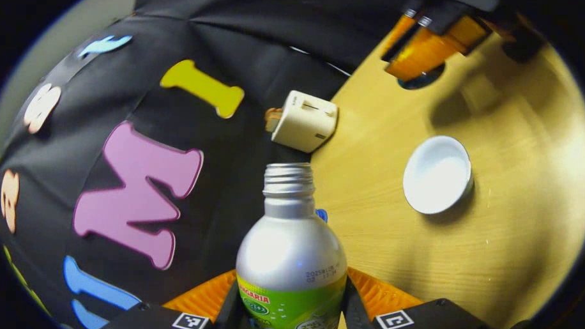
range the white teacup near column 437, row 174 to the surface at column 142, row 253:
0.576 m
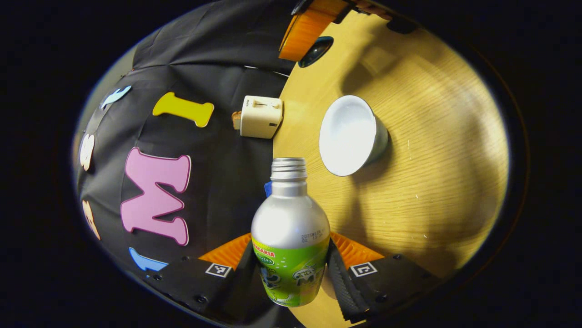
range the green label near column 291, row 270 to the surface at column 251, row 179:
0.510 m
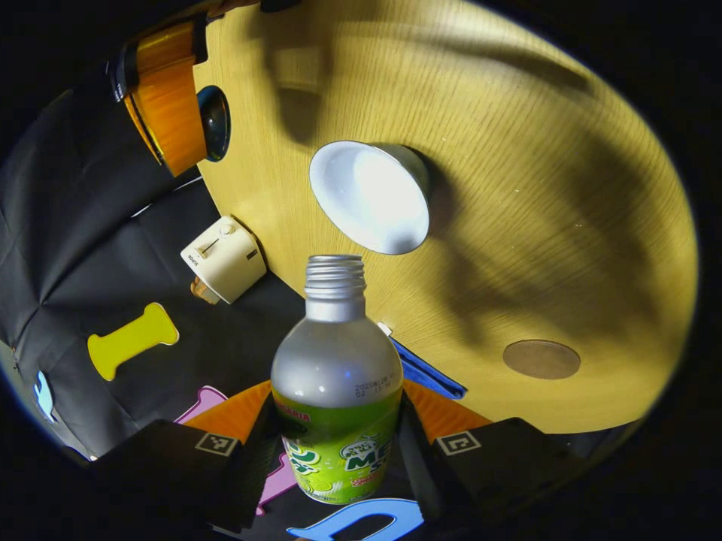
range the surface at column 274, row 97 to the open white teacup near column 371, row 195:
0.146 m
